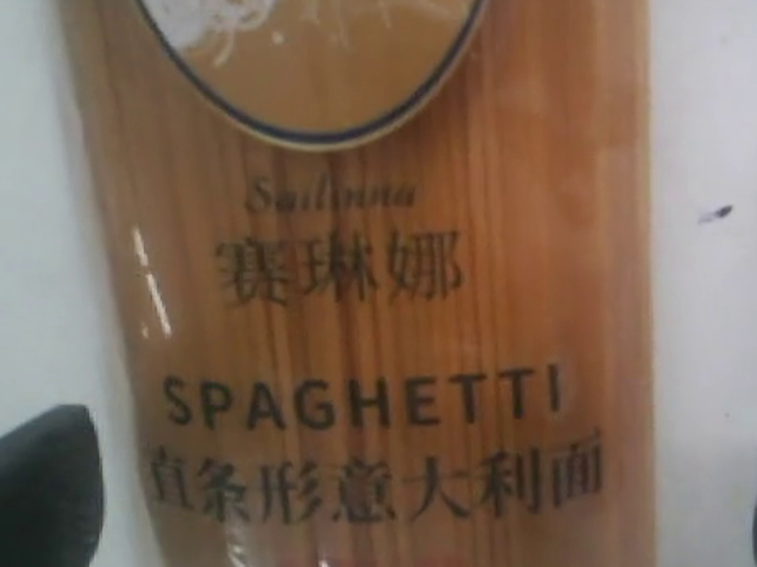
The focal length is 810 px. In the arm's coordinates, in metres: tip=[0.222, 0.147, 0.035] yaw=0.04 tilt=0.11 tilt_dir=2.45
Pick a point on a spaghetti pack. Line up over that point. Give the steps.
Spaghetti pack: pixel (392, 314)
Spot straight below the gripper: (434, 480)
Offset right in the image ≈ -0.006 m
Offset up in the image ≈ 0.025 m
Image right, in the arm's axes = (cos(yaw), sin(yaw)) = (cos(0.04), sin(0.04)) = (0.999, 0.040)
Image up, in the arm's axes = (-sin(yaw), cos(yaw)) = (-0.040, 0.999)
Move = offset right * image right + offset up * image up = -0.006 * (0.999, 0.040) + 0.025 * (-0.040, 0.999) = (-0.007, 0.025) m
New position = tip + move = (0.222, 0.147) + (-0.007, 0.025) = (0.215, 0.172) m
Length of the move = sqrt((-0.007)^2 + 0.025^2) = 0.026 m
Lined up before moving (within 0.02 m)? 0.026 >= 0.02, so no
